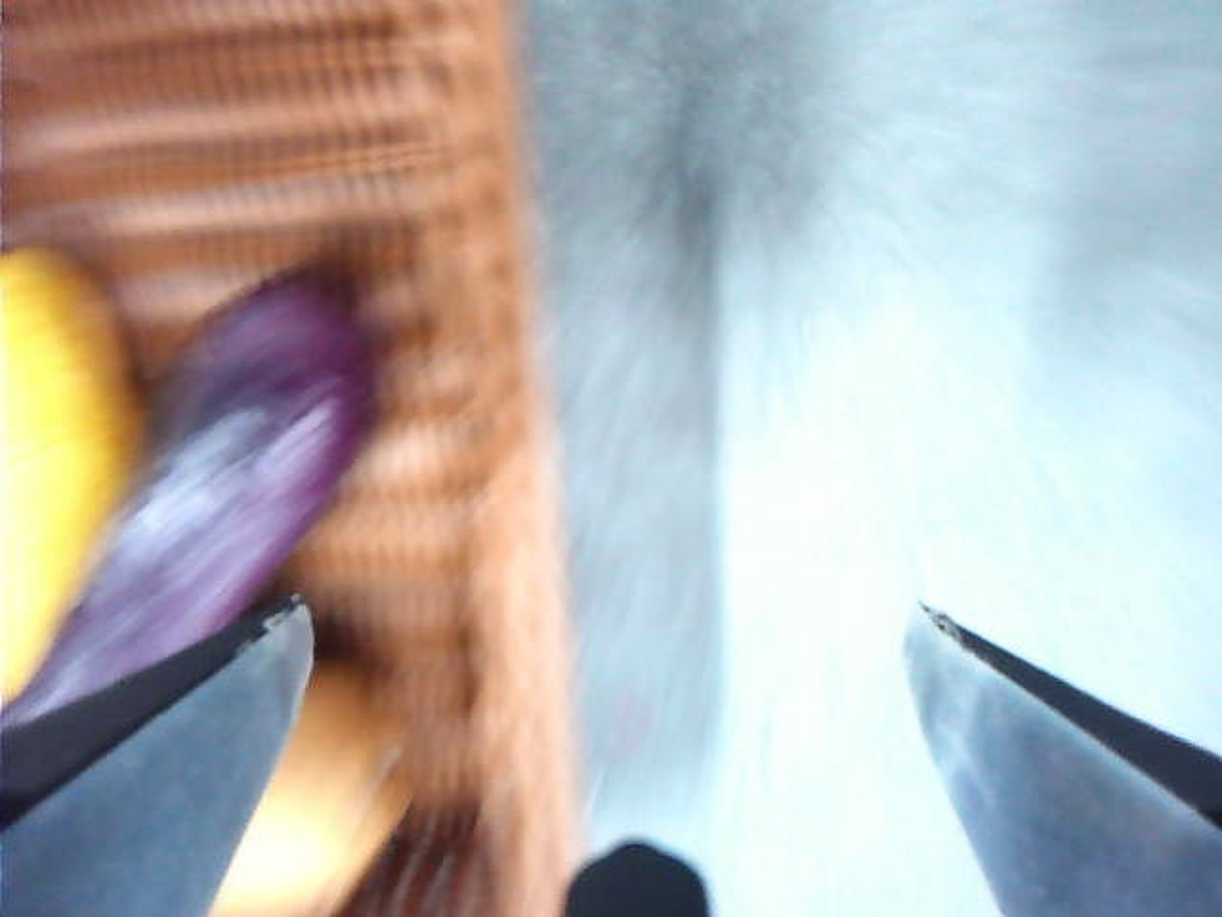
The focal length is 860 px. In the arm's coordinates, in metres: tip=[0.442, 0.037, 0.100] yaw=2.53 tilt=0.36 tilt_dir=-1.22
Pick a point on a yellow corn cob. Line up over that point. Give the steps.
Yellow corn cob: at (69, 425)
Where the gripper would land: (721, 510)
Gap right in the picture ≈ -0.137 m
Gap up in the picture ≈ 0.021 m
Picture right, in the arm's axes = (cos(yaw), sin(yaw)) = (cos(2.53), sin(2.53)) = (-0.819, 0.574)
Picture up, in the arm's axes = (-sin(yaw), cos(yaw)) = (-0.574, -0.819)
Move = gap right × picture right + gap up × picture up = -0.137 × (-0.819, 0.574) + 0.021 × (-0.574, -0.819) = (0.100, -0.096) m
Target = tip + move = (0.442, 0.037) + (0.100, -0.096) = (0.542, -0.059) m
Distance to move = √(0.100² + (-0.096)²) = 0.139 m
Lined up before the move (within 0.02 m)? 0.139 ≥ 0.02, so no
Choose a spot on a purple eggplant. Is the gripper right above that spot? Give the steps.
Purple eggplant: at (264, 409)
Where the gripper would land: (721, 510)
Gap right in the picture ≈ -0.078 m
Gap up in the picture ≈ 0.028 m
Picture right, in the arm's axes = (cos(yaw), sin(yaw)) = (cos(2.53), sin(2.53)) = (-0.819, 0.574)
Picture up, in the arm's axes = (-sin(yaw), cos(yaw)) = (-0.574, -0.819)
Move = gap right × picture right + gap up × picture up = -0.078 × (-0.819, 0.574) + 0.028 × (-0.574, -0.819) = (0.048, -0.068) m
Target = tip + move = (0.442, 0.037) + (0.048, -0.068) = (0.490, -0.031) m
Distance to move = √(0.048² + (-0.068)²) = 0.083 m
Lined up (within 0.02 m)? 0.083 ≥ 0.02, so no
